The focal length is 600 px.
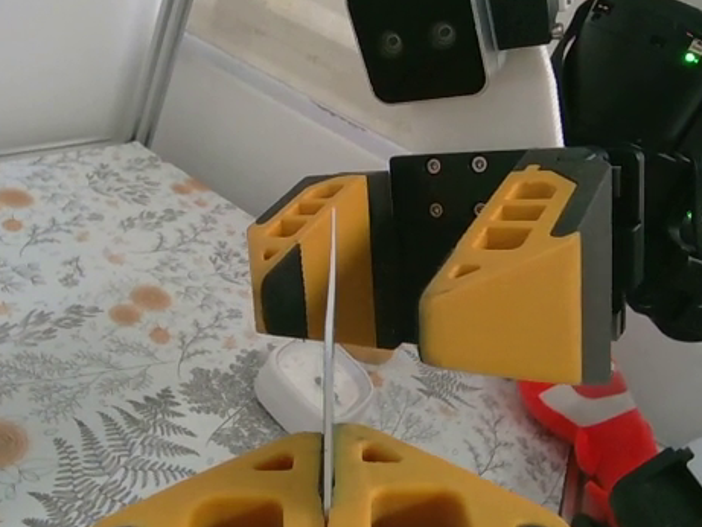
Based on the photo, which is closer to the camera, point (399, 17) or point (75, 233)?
point (399, 17)

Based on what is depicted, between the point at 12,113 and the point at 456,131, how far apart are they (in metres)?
0.72

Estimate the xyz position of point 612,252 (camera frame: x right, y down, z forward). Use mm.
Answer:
(79, -4, 186)

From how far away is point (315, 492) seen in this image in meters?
0.07

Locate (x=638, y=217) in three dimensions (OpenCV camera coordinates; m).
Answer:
(0.086, -0.014, 0.184)

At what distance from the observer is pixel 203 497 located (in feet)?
0.23

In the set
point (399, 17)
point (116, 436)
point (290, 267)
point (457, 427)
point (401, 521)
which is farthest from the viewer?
point (457, 427)

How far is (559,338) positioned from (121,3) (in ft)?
2.74

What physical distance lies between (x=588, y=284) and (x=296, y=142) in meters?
0.78

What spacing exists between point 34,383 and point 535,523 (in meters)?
0.46

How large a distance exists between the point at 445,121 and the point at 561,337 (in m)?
0.10

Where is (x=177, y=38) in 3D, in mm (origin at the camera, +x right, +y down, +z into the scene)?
(-254, -329, 848)

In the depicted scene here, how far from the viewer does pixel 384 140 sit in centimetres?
82.4

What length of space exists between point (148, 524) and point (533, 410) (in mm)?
646

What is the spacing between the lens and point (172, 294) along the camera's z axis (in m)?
0.60

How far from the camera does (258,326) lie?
0.15 metres

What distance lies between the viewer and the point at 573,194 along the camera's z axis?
14.8 cm

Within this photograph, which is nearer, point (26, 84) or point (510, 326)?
point (510, 326)

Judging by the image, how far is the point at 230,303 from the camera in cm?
63.1

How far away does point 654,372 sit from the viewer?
763 mm

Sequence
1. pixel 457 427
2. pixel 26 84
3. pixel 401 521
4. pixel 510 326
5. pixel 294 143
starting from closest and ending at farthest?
pixel 401 521, pixel 510 326, pixel 457 427, pixel 26 84, pixel 294 143

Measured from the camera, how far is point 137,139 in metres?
0.91

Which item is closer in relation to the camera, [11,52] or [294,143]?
[11,52]
